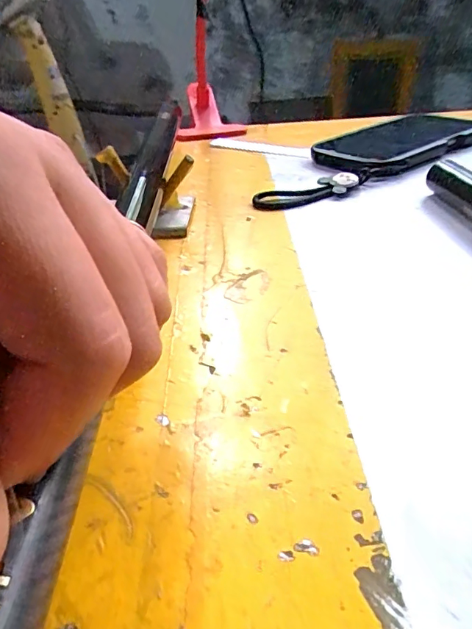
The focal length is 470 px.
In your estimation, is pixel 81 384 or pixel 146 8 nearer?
pixel 81 384

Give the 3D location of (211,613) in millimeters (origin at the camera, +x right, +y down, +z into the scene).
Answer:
(-6, 70, 109)

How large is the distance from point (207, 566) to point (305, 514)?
3.0 cm

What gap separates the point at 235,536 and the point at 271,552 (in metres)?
0.011

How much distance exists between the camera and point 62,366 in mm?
83

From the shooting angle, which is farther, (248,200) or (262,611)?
(248,200)

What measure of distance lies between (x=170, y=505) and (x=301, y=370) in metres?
0.070

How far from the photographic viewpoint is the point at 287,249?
0.843 ft

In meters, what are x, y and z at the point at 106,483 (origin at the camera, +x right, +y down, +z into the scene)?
(-0.039, 0.051, 0.140)

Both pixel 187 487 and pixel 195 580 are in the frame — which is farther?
pixel 187 487

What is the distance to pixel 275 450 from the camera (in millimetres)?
147

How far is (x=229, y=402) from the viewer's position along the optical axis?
165mm

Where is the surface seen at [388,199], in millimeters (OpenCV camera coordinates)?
(105, -79, 319)

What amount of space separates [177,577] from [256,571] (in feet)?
0.065

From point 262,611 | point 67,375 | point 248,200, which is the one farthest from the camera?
point 248,200

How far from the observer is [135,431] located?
0.156 meters

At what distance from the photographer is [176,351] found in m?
0.190

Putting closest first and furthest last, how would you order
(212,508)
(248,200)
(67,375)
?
(67,375), (212,508), (248,200)

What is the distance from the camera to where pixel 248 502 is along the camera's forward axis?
13.2cm

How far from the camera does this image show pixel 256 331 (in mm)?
199

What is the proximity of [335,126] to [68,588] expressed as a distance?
1.644 feet

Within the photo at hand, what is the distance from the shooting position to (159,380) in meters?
0.176

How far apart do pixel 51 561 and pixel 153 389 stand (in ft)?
0.262
